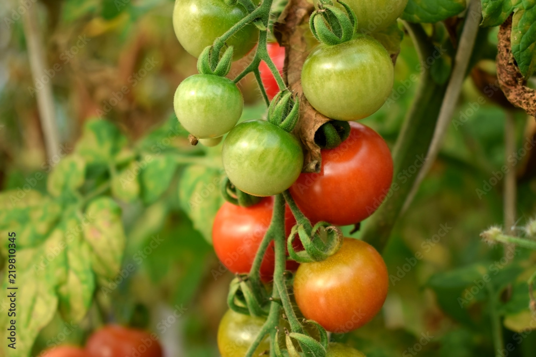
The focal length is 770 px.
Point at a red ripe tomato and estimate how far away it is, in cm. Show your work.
Pixel: (347, 180)
Opposite edges: (307, 217), (385, 143)
Span in pixels = √((385 - 307)² + (217 - 143)²) = 108 px
True span ≈ 3.7 cm
Depth = focal length × true span / span in pixels = 770 × 3.7 / 108 = 26.4 cm
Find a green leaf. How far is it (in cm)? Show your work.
Pixel: (76, 274)
Opposite edges: (76, 217), (76, 322)
Span in pixels = 322 - 217 = 105 px
True span ≈ 4.7 cm
Depth = focal length × true span / span in pixels = 770 × 4.7 / 105 = 34.5 cm
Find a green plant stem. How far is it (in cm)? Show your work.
Pixel: (408, 143)
Opposite edges: (379, 250), (431, 42)
Span in pixels = √((431 - 379)² + (250 - 42)²) = 214 px
True span ≈ 8.8 cm
Depth = focal length × true span / span in pixels = 770 × 8.8 / 214 = 31.7 cm
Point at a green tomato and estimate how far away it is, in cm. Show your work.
Pixel: (348, 78)
Opposite edges: (303, 91), (393, 66)
Span in pixels = √((393 - 303)² + (91 - 66)²) = 93 px
True span ≈ 3.0 cm
Depth = focal length × true span / span in pixels = 770 × 3.0 / 93 = 24.8 cm
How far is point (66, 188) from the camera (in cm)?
39.8
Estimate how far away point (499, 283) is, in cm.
35.9
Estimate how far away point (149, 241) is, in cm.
51.5
